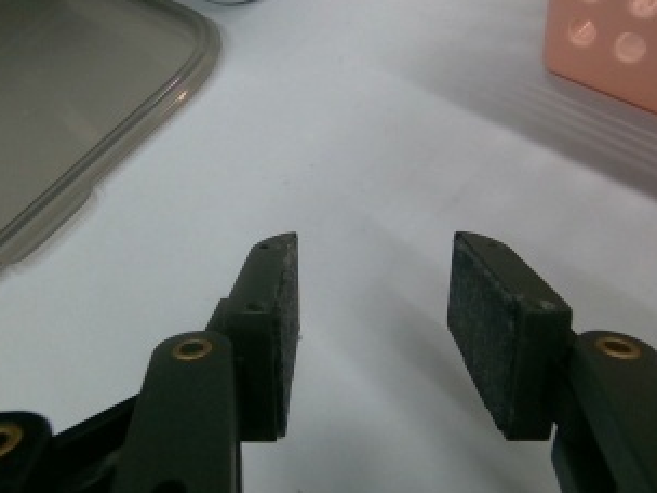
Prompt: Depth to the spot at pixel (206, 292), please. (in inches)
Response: 6.3 in

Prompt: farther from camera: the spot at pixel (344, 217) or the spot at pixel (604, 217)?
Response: The spot at pixel (344, 217)

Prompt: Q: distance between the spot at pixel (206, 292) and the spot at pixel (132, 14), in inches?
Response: 7.3 in

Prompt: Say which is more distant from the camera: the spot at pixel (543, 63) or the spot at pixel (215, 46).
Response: The spot at pixel (215, 46)

